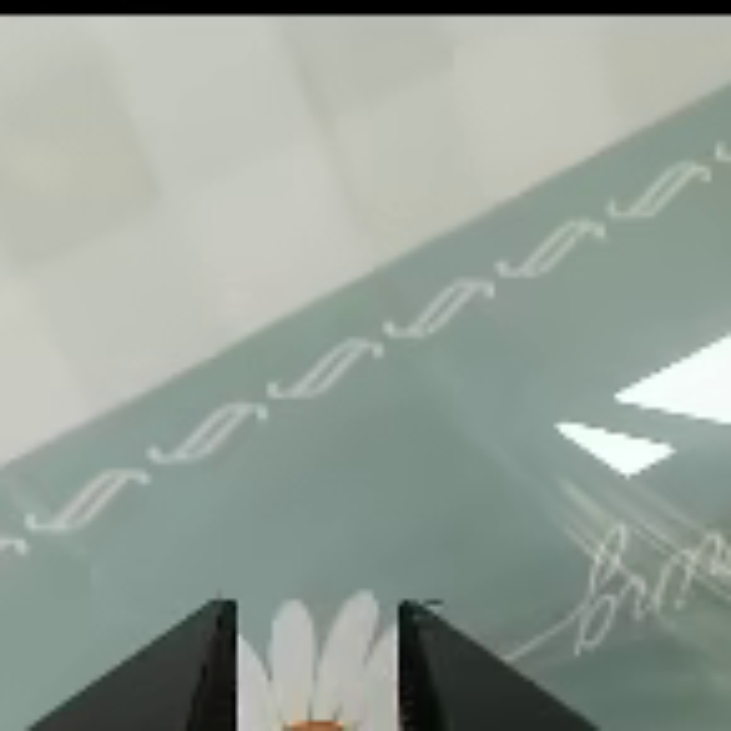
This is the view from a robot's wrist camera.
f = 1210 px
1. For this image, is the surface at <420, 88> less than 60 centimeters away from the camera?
yes
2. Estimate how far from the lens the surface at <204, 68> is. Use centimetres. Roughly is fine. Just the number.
29
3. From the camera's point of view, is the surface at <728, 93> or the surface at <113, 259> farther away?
surface at <728, 93>
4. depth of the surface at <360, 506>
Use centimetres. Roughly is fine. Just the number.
34
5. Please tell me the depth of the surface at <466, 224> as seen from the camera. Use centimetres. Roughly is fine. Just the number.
33
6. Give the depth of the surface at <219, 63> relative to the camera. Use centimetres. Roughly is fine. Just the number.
29
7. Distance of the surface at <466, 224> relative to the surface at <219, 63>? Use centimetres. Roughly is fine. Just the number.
8
